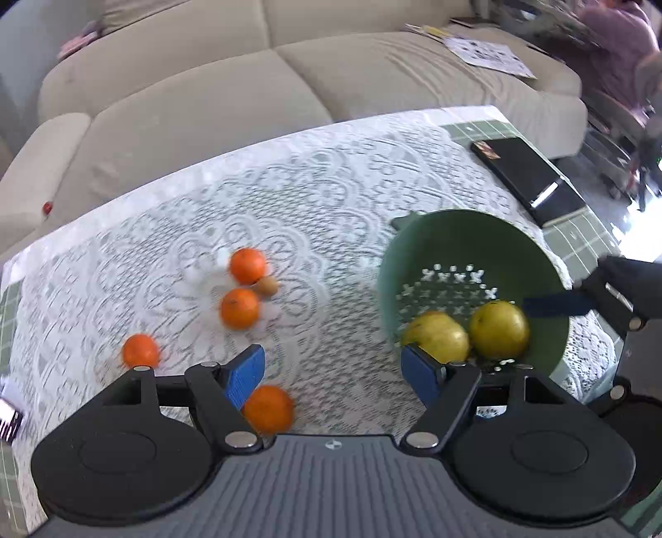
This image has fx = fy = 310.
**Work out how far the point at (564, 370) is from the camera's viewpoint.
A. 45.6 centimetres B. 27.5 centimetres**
B

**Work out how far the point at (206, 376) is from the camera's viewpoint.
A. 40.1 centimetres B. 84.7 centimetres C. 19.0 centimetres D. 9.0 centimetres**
D

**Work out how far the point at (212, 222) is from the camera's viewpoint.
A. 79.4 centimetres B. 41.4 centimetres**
B

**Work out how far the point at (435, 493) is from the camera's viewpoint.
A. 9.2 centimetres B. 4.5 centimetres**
B

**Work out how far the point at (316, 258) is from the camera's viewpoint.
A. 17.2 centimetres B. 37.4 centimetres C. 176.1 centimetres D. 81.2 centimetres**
B

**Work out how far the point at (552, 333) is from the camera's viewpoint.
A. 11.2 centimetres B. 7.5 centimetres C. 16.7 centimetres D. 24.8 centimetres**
D

